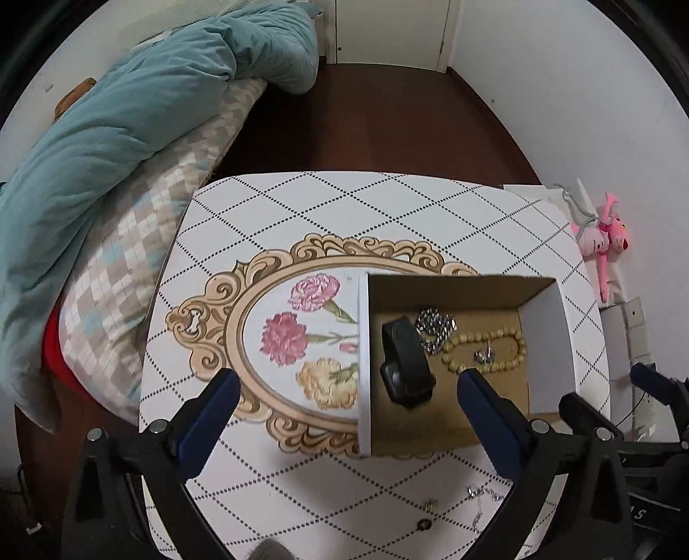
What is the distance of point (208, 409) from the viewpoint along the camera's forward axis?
7.7cm

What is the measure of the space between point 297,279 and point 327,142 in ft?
3.23

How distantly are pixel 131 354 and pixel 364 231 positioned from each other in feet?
1.03

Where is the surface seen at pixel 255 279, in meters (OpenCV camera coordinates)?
(-0.093, -0.013, 0.257)

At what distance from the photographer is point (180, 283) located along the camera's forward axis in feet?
0.83

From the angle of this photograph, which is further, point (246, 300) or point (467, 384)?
point (246, 300)

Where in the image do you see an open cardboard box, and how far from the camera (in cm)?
(363, 365), 15.6 cm

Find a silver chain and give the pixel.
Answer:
(435, 328)

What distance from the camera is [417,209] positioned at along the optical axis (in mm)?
293

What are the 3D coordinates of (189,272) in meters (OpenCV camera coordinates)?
(-0.177, -0.022, 0.259)

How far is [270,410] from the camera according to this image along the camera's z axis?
208 mm

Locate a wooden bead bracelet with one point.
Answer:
(487, 365)

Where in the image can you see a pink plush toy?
(603,237)

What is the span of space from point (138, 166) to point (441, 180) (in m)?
0.47

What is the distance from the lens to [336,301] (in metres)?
0.25

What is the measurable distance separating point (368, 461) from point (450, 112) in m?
1.64

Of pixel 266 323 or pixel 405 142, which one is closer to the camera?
pixel 266 323

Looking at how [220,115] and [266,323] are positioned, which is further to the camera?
[220,115]

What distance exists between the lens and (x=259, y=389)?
21.5 cm

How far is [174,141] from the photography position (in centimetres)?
33.0

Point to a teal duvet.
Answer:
(129,107)

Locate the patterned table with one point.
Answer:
[344, 206]

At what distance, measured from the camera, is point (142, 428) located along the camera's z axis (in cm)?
19.0
